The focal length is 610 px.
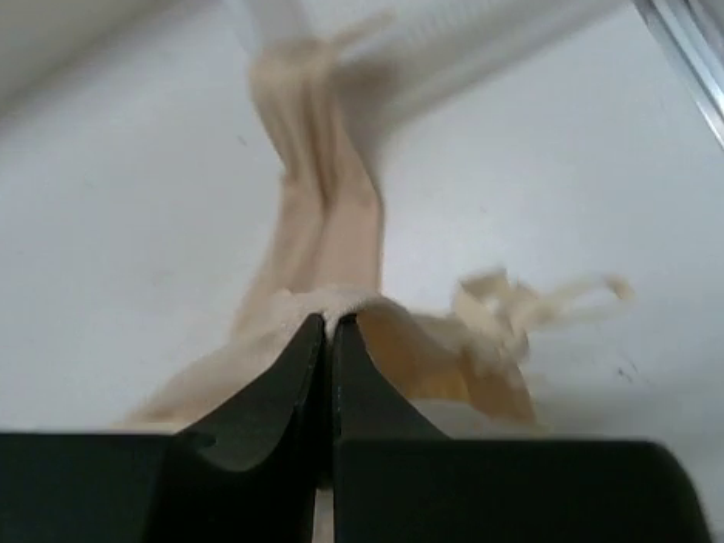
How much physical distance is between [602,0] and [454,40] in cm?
13.2

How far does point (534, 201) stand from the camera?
1.705ft

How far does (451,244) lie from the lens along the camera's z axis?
540 mm

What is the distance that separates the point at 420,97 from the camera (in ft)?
1.877

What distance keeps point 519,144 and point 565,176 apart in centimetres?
5.0

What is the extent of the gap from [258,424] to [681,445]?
0.464 meters

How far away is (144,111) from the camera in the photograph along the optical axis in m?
0.689

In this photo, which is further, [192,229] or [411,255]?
[192,229]

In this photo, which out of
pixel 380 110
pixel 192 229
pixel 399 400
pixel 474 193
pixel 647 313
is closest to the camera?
pixel 399 400

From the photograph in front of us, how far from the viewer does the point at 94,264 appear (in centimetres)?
68.0

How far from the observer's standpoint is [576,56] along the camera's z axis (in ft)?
1.726

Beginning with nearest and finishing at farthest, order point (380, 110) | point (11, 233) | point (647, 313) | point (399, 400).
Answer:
1. point (399, 400)
2. point (647, 313)
3. point (380, 110)
4. point (11, 233)

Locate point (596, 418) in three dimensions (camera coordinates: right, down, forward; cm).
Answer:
(18.5, 11.6, 47.7)

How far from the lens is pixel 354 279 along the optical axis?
1.846ft

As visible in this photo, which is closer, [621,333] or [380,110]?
[621,333]

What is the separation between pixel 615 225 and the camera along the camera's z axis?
493mm

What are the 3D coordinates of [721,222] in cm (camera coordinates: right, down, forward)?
(27.9, -3.8, 46.6)

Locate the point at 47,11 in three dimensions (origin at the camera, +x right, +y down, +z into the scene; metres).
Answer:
(-0.348, -0.287, 0.652)

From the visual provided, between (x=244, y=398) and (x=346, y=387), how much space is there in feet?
0.052

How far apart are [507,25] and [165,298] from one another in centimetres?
43.5

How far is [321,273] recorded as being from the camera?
57.7cm

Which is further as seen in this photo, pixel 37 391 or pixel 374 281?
pixel 37 391

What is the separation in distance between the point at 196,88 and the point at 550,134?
386mm
